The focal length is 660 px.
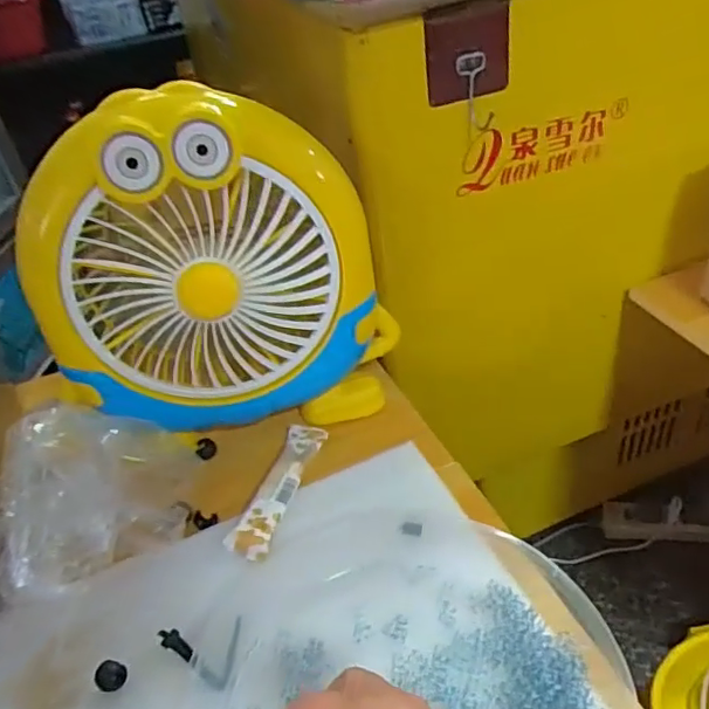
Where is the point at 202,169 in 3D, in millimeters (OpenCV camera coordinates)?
(-104, -127, 469)

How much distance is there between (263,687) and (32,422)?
239 mm

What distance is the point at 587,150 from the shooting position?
596mm

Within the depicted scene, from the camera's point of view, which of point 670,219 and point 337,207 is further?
point 670,219

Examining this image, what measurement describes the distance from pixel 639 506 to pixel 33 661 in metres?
0.945

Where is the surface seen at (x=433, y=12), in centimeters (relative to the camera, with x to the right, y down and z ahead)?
(5.8, -24.7, 49.2)

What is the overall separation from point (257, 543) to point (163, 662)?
94mm

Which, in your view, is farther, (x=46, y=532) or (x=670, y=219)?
(x=670, y=219)

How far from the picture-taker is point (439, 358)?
0.654 meters

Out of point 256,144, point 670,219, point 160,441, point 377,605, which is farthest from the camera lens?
point 670,219

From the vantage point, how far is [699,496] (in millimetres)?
1049

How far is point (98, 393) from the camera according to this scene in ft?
1.777

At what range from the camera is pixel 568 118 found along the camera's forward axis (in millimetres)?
574

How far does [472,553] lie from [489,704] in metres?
0.100

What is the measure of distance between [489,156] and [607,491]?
69.2cm

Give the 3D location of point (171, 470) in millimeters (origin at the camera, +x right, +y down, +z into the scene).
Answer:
(-140, 90, 514)

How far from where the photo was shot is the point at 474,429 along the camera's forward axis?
28.82 inches

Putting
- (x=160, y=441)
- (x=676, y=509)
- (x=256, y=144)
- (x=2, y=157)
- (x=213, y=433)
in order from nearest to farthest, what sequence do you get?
1. (x=256, y=144)
2. (x=160, y=441)
3. (x=213, y=433)
4. (x=676, y=509)
5. (x=2, y=157)

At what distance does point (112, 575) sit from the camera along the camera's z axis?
437 mm

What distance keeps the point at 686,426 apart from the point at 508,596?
0.782 meters

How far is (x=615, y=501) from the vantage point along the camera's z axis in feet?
3.581

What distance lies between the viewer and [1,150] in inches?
95.29

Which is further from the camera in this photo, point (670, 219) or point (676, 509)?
point (676, 509)
